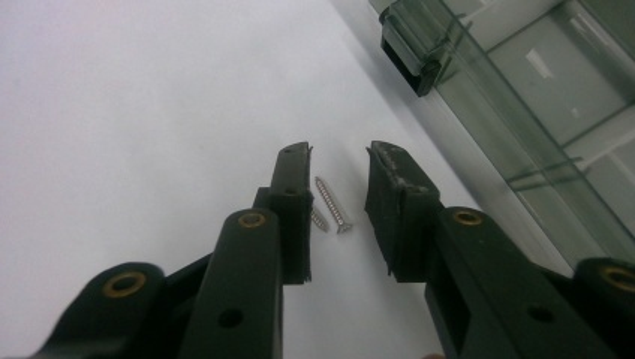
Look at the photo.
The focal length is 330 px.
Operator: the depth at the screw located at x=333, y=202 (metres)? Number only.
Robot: 0.130
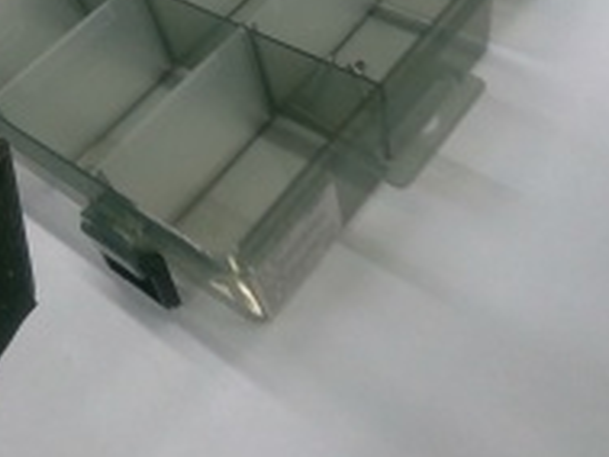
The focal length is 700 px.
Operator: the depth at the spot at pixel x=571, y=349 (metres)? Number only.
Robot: 0.180
